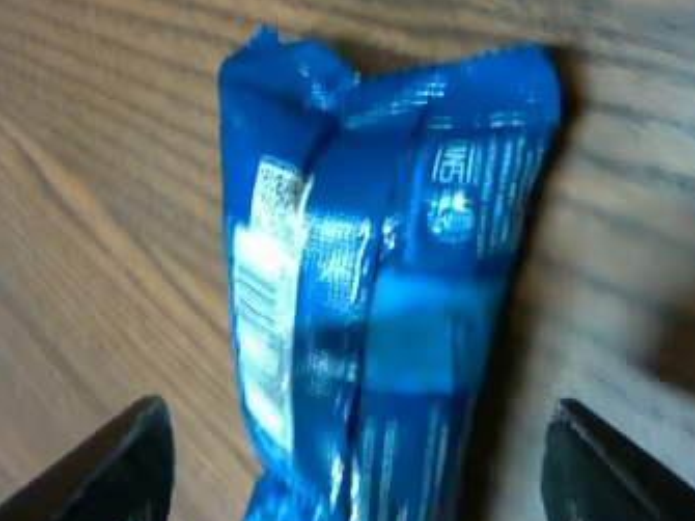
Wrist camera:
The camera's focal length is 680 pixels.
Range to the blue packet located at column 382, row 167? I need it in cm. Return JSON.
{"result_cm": 9.9}
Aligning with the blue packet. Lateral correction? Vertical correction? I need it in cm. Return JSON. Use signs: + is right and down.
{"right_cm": 0.4, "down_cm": -3.3}
